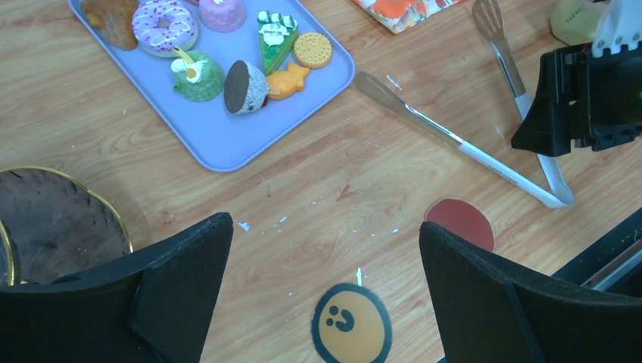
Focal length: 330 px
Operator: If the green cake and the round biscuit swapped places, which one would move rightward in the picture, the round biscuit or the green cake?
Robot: the green cake
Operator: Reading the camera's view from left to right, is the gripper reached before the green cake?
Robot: no
